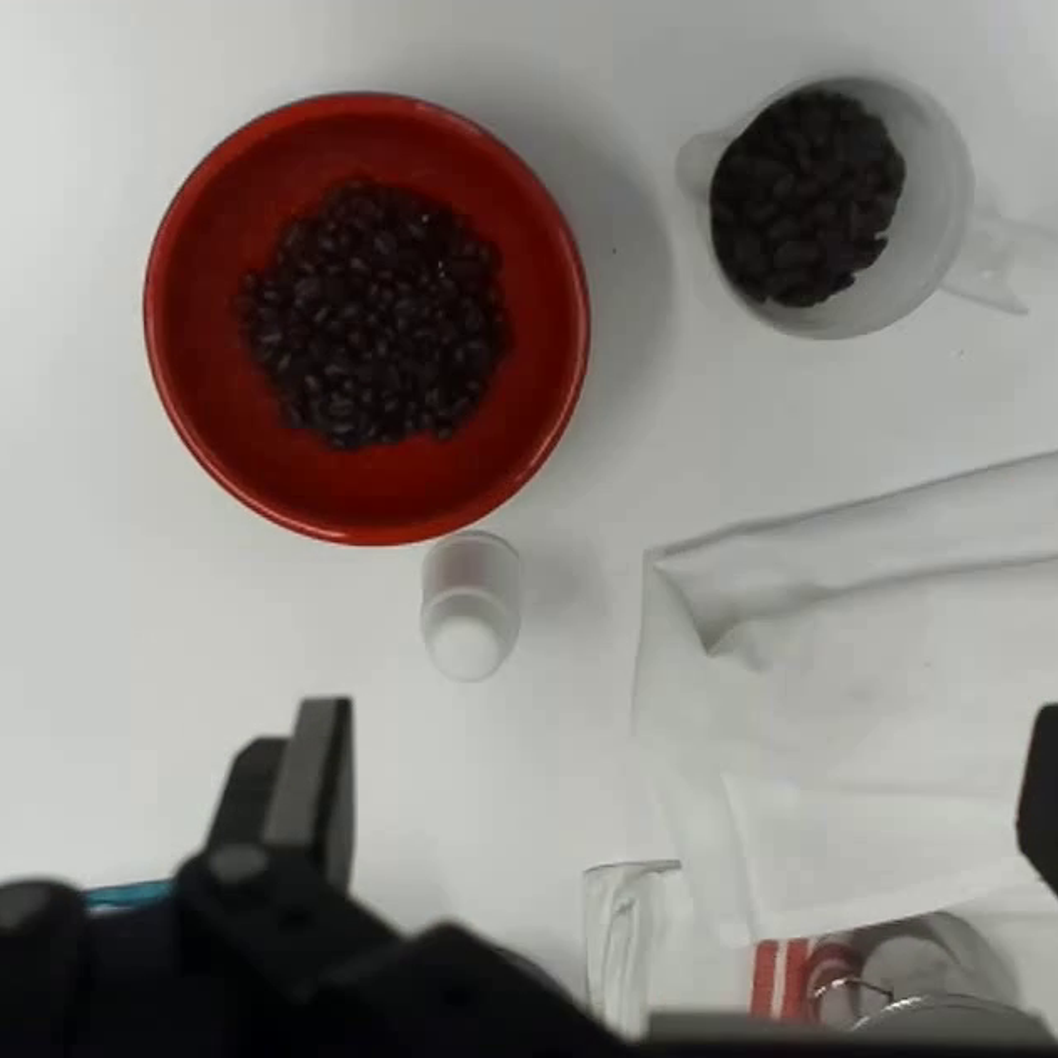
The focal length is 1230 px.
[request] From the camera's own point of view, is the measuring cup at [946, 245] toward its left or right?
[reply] right
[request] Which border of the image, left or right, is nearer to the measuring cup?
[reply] right
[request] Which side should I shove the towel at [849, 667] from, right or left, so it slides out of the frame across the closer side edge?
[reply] left
